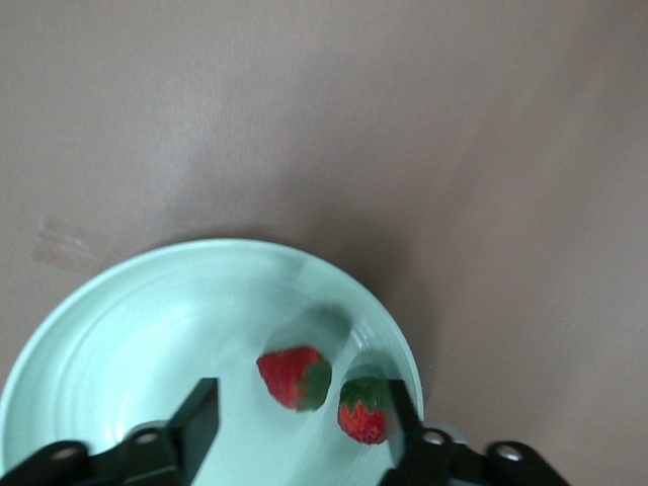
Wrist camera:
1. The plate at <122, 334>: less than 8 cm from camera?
no
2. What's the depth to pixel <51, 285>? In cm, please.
roughly 19.1 cm
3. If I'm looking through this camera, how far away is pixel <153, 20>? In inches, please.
roughly 7.1 in
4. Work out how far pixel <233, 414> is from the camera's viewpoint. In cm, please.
roughly 21.0 cm
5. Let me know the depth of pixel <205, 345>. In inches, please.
roughly 7.9 in
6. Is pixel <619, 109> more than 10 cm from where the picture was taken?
yes
